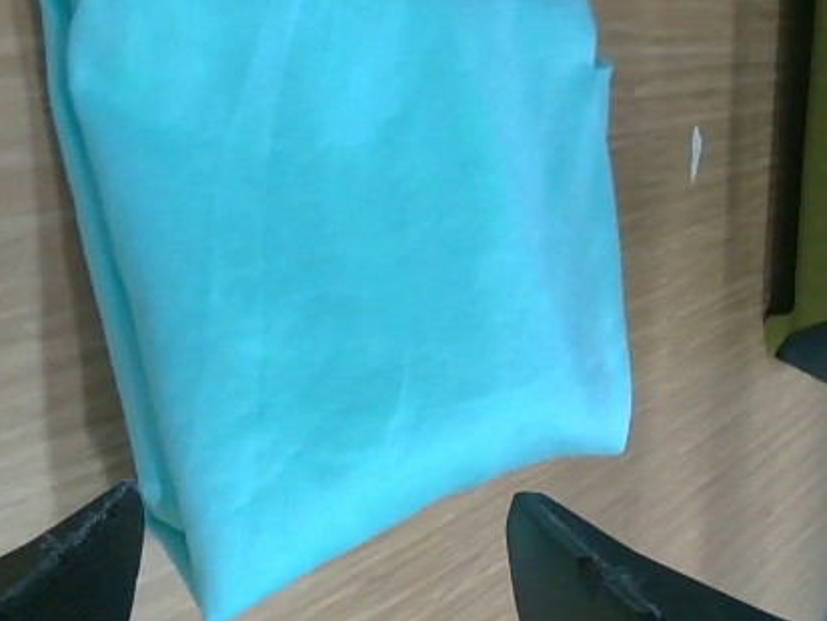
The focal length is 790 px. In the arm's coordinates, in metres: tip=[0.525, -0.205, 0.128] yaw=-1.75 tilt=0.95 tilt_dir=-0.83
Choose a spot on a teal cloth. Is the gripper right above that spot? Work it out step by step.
Teal cloth: at (335, 157)
Where the gripper would land: (135, 431)
Offset right in the image ~ 0.067 m
Offset up in the image ~ 0.076 m
Image right, in the arm's axes = (cos(yaw), sin(yaw)) = (cos(-1.75), sin(-1.75)) = (-0.178, -0.984)
Image up, in the arm's axes = (-sin(yaw), cos(yaw)) = (0.984, -0.178)
Move = offset right * image right + offset up * image up = 0.067 * (-0.178, -0.984) + 0.076 * (0.984, -0.178) = (0.063, -0.079) m
New position = tip + move = (0.525, -0.205) + (0.063, -0.079) = (0.588, -0.284) m
Length of the move = sqrt(0.063**2 + (-0.079)**2) = 0.101 m
Lined up (within 0.02 m)? 0.101 >= 0.02, so no
